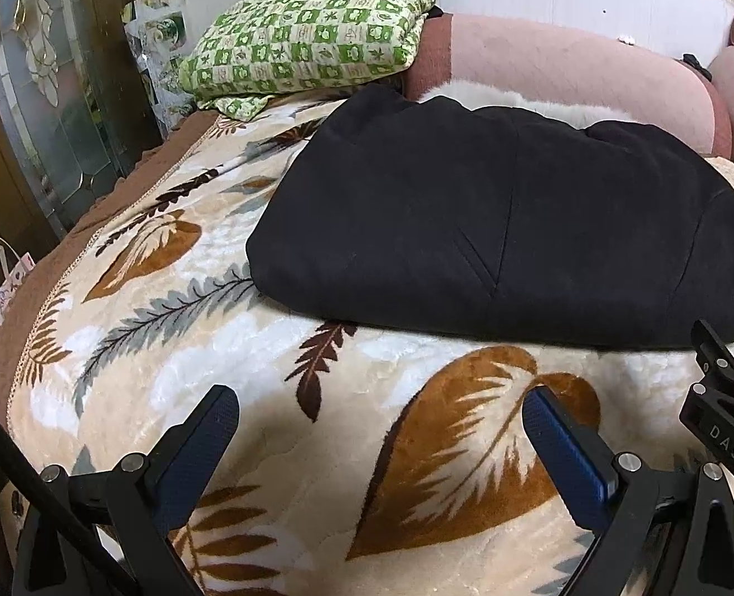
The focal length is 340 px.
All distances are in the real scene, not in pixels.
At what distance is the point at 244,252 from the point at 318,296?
0.12 m

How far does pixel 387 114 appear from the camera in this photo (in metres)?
0.28

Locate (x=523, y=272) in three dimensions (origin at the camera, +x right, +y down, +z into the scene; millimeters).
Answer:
(88, -14, 179)

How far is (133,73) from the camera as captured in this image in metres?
0.69

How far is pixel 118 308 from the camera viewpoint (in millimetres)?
265

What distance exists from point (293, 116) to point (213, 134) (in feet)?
0.58

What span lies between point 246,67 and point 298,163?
0.46 meters

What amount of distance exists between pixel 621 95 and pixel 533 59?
0.19m

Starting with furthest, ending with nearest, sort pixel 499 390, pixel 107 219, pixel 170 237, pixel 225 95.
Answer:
pixel 225 95 → pixel 107 219 → pixel 170 237 → pixel 499 390

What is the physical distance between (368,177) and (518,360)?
16.1 cm

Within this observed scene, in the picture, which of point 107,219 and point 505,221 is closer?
point 505,221

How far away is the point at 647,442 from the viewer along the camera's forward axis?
14.6 cm

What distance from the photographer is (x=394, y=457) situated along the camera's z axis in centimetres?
17.0

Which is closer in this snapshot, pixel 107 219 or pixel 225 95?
pixel 107 219

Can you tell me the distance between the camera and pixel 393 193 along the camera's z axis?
21.9cm

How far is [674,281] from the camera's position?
157 mm

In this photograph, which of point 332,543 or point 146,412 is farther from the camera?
point 146,412

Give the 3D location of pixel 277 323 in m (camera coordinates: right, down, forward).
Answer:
(-0.065, 0.018, 0.243)

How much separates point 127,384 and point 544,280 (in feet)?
0.97

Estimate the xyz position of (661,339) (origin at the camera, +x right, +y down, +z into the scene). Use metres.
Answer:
(0.204, 0.031, 0.171)

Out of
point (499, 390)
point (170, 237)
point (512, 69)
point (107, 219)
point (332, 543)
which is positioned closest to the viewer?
point (332, 543)

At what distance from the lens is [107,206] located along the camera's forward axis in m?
0.44

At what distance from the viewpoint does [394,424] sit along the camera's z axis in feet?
0.60
